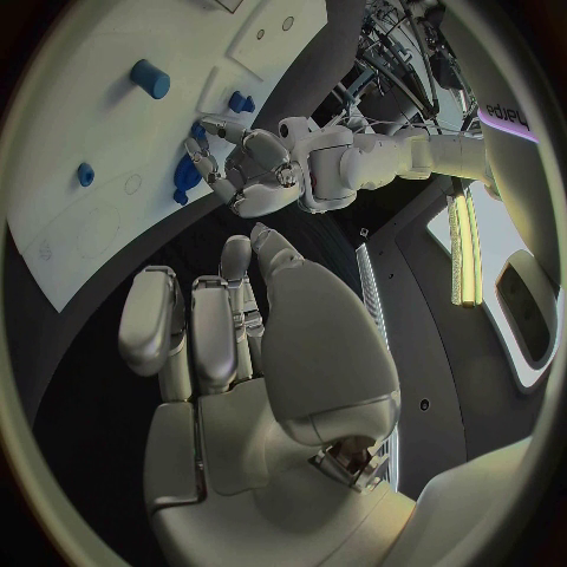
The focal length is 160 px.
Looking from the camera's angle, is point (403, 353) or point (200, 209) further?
point (403, 353)

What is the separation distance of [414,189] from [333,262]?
2113 millimetres

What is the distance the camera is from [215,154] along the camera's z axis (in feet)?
0.804

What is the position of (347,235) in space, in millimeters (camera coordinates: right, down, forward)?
(1190, -648, 2555)

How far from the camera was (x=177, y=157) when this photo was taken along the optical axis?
0.172 meters

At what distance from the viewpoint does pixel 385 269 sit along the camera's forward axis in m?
1.954

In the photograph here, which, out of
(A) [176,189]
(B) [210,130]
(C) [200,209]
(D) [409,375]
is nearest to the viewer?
(B) [210,130]

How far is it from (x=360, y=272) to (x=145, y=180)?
8.625 feet

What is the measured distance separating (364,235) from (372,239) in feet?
0.515

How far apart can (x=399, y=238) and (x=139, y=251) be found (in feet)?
9.137

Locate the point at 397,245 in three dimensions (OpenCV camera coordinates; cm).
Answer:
(177.0, -44.7, 196.6)

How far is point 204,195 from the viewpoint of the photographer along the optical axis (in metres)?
0.331

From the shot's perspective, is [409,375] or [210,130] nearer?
[210,130]

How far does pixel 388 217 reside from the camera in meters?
2.357

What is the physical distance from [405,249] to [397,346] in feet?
3.782

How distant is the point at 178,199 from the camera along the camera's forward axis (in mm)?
220

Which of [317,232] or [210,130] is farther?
[317,232]

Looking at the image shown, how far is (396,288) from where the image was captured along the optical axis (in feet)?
5.526

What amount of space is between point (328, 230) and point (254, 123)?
6.432ft

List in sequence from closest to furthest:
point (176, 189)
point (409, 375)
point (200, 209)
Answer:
point (176, 189) < point (200, 209) < point (409, 375)

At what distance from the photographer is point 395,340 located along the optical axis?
1.395 metres

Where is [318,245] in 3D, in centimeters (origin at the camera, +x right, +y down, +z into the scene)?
(43.9, -33.4, 172.4)

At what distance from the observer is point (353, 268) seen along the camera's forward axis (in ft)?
7.333
